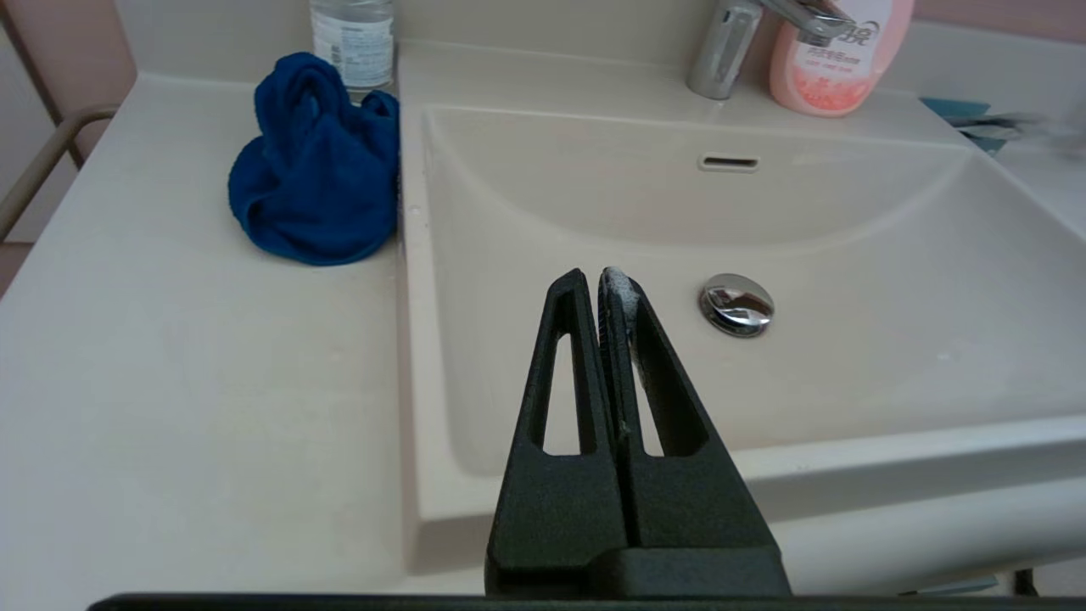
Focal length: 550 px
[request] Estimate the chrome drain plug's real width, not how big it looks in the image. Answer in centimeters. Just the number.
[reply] 6.8
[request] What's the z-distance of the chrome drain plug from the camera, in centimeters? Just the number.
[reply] 50.2
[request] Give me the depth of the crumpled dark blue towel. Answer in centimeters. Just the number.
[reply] 36.2
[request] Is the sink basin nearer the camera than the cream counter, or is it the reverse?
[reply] cream counter
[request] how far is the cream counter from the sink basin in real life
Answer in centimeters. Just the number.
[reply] 55.9
